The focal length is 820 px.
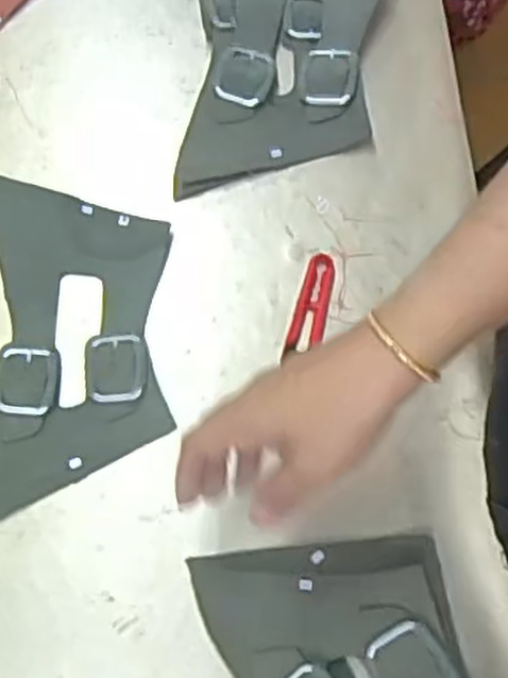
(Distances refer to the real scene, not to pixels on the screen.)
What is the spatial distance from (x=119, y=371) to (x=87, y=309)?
61 mm

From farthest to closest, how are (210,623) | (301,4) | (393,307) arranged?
(301,4) → (210,623) → (393,307)

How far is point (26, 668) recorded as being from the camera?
1.740 ft

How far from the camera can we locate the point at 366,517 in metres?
0.568

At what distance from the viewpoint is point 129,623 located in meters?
0.542

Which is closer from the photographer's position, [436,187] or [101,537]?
[101,537]

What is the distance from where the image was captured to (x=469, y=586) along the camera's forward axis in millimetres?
559

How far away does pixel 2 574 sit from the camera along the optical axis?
1.784 ft

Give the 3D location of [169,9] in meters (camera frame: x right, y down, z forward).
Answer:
(-0.067, -0.265, 0.629)

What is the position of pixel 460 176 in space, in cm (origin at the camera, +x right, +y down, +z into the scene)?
(15.2, -12.2, 61.8)

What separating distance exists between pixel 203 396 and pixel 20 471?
0.441 ft

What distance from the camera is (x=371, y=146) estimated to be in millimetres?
617

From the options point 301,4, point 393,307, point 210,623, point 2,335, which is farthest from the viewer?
point 301,4

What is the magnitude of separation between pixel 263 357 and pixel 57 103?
25.9 centimetres

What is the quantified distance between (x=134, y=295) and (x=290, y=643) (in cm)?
24.6

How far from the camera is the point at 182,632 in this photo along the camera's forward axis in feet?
1.789

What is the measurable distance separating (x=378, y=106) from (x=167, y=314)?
0.751 feet

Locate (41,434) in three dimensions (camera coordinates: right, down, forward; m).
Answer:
(-0.146, 0.065, 0.562)

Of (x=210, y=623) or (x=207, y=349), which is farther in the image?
(x=207, y=349)

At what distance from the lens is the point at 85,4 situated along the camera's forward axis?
25.49 inches

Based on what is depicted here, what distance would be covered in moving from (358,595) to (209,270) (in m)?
0.234

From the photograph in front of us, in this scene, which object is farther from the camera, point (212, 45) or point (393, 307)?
point (212, 45)

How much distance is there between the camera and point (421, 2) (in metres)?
0.665
